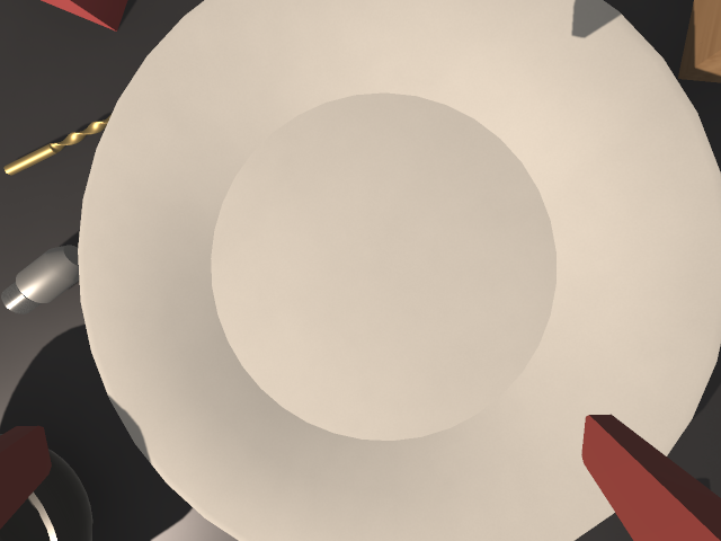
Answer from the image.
How much further along its pointing direction must the tool tip go to reach the level of the plug at pixel (x=43, y=280)? Report lengths in m.
Answer:
around 0.111 metres
Is the target, the drill bit at pixel (x=54, y=148), left or right of where the fingers are?
Answer:
left
In this wrist-cam shot, is the plug at pixel (x=43, y=280) on the left or the right side of the fingers?
Answer:
left
How far are the tips of the gripper jaws from the plate at pixel (x=401, y=263)? Report lengths in m.
Answer:
around 0.105 metres
Figure out the distance from the fingertips to the spot at pixel (x=593, y=16). Report lengths in m.
Answer:
around 0.162 metres
What's the tool-frame vertical offset between the gripper's line and the plug at pixel (x=43, y=280)? Report lengths in m.
Answer:
up 0.003 metres
